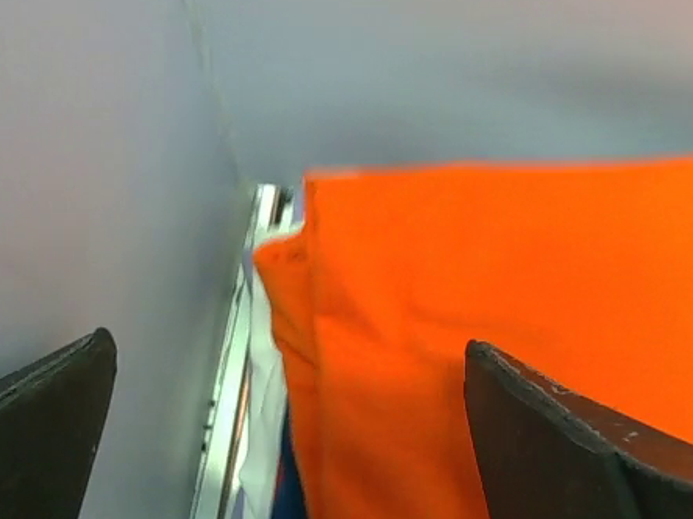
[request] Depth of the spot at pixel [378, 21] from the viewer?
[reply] 20.3 centimetres, roughly.
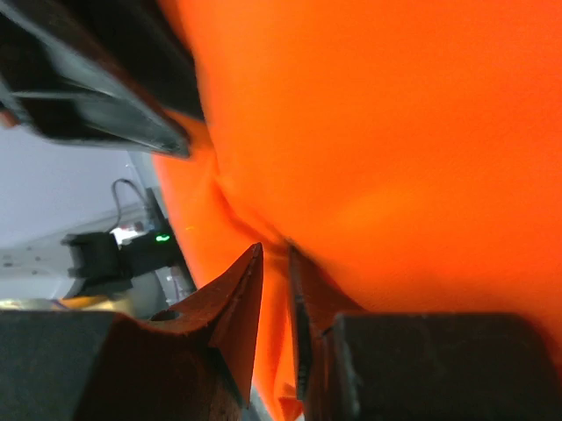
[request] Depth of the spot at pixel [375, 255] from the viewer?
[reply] 10.2 centimetres, roughly.
